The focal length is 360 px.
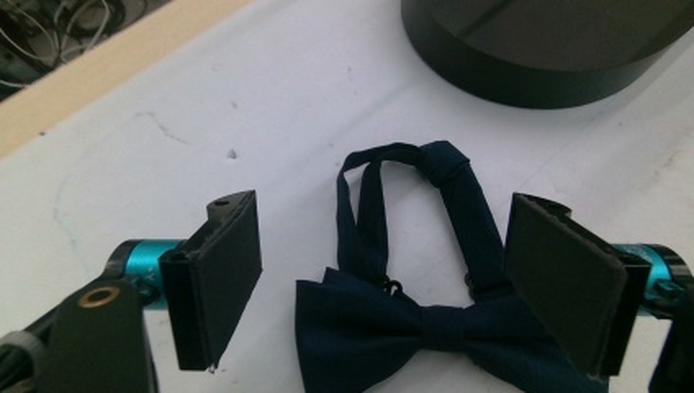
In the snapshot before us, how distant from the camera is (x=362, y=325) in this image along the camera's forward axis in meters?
0.142

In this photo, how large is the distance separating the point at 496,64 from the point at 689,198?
0.358 ft

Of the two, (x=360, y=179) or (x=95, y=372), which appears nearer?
(x=95, y=372)

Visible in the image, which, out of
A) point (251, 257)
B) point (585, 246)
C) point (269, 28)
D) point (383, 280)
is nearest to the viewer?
point (585, 246)

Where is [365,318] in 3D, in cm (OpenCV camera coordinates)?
(0.7, 4.8, 14.1)

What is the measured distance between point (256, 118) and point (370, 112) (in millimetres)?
65

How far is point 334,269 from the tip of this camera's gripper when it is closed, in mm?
48

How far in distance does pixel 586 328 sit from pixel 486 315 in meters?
0.068

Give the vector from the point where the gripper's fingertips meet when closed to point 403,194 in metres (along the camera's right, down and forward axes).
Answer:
(0.019, -0.009, 0.065)

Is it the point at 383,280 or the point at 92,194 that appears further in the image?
the point at 92,194

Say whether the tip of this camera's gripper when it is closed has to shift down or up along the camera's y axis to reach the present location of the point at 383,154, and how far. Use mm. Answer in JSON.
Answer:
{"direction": "up", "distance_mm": 28}

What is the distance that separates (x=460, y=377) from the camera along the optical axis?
145 millimetres

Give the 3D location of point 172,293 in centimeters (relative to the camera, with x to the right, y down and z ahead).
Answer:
(-3.4, 1.9, 6.9)

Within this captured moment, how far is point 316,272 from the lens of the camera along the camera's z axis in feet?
0.548

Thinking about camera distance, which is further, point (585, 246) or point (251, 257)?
point (251, 257)

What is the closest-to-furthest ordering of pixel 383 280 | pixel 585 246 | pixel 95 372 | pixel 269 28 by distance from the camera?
pixel 95 372
pixel 585 246
pixel 383 280
pixel 269 28

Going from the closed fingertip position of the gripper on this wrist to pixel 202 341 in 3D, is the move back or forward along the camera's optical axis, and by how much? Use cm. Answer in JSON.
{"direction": "back", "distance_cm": 4.4}

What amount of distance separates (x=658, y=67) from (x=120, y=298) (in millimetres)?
262

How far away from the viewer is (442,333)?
0.444 feet

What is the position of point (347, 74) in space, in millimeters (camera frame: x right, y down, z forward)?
(0, -72, 209)

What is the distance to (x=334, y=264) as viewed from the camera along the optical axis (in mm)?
168

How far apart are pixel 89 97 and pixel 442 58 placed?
23.5 centimetres

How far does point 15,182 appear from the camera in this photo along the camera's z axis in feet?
0.660

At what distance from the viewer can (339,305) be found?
0.143m

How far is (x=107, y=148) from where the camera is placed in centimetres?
20.5

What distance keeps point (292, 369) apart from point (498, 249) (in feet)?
0.338

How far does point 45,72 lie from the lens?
1.094m
